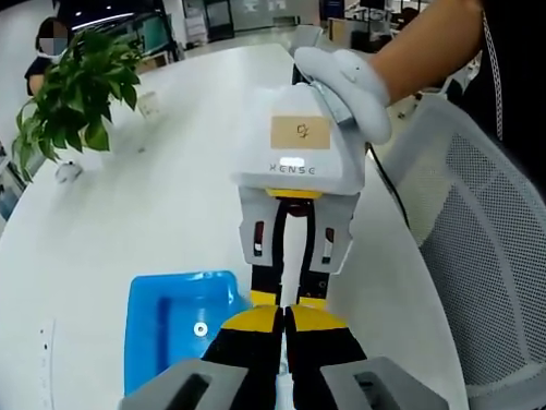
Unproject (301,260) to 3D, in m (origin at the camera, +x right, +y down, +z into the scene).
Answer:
(0.034, 0.066, 0.270)

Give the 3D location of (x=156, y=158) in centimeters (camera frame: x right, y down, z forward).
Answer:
(-25.5, -10.0, 45.1)

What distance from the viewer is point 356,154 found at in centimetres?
11.1

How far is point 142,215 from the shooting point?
345 mm

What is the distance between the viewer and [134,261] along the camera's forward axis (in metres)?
0.287

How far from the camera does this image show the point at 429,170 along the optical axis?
0.285m

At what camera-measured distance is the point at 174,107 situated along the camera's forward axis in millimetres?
634

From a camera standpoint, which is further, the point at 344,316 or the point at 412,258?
the point at 412,258

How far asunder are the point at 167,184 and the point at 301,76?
1.120ft

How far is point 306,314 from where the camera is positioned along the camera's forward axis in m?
0.102

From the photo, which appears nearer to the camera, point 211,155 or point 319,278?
point 319,278

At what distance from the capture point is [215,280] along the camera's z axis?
21.4cm

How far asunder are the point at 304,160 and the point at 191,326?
8.92 inches

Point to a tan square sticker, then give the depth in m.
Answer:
(300,134), 0.093 m

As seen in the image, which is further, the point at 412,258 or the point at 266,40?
the point at 266,40

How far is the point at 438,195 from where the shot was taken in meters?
0.275

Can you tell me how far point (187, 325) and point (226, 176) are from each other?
0.808 ft

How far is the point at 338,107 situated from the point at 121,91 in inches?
19.22
